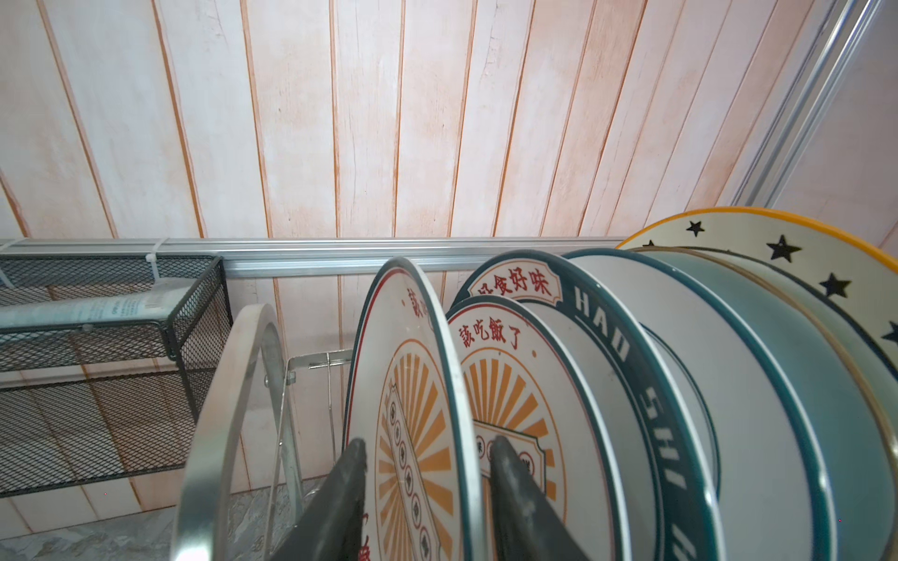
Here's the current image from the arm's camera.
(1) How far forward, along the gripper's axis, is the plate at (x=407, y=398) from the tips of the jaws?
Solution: 0.043 m from the fingertips.
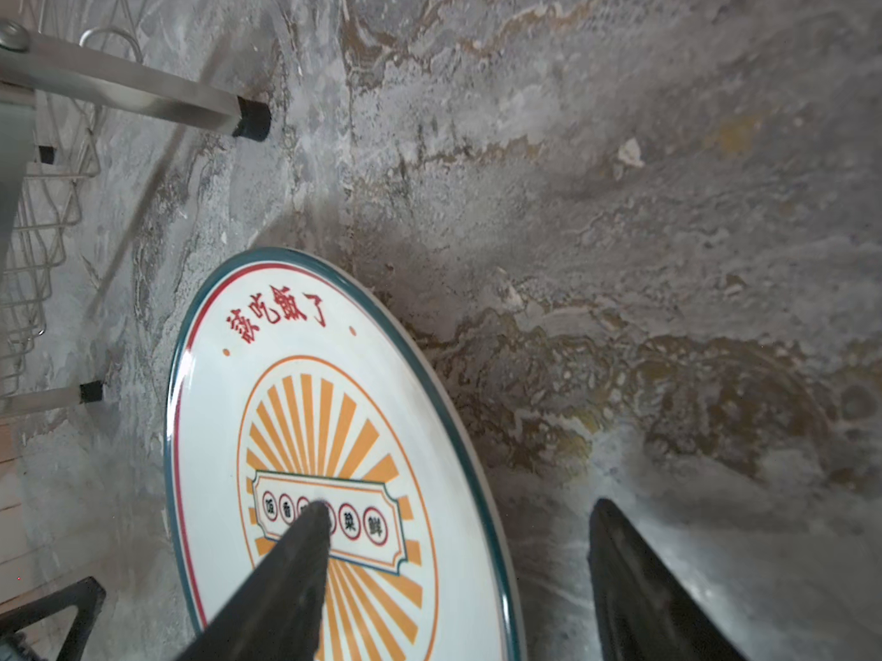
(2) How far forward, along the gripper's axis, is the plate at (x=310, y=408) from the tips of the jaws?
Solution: 0.071 m from the fingertips.
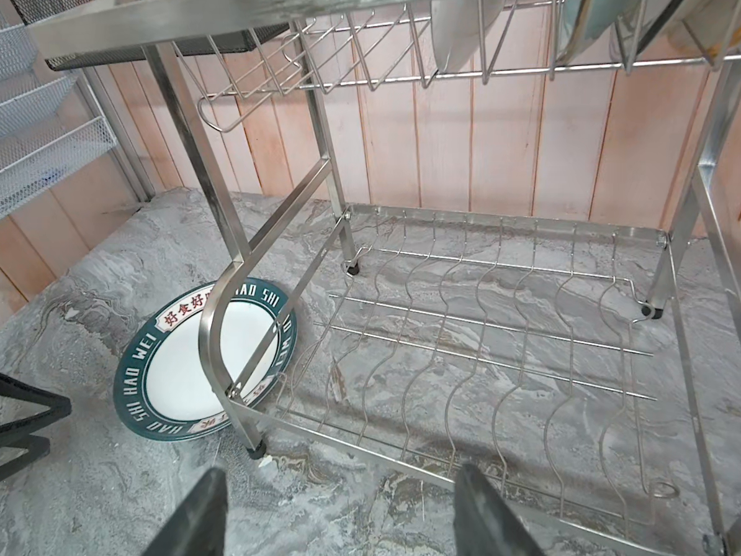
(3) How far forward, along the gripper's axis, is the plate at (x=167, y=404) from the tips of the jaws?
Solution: 0.262 m from the fingertips.
